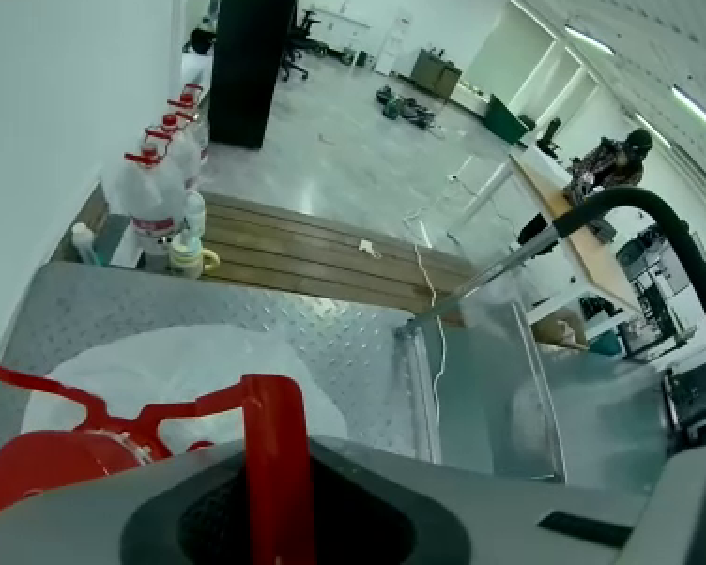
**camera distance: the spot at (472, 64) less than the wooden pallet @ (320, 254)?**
no

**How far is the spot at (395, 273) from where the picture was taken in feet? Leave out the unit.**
5.1

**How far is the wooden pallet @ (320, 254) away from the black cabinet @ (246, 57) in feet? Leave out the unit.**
4.2

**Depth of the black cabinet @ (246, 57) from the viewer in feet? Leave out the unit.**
4.4

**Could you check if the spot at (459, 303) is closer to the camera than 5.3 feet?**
yes

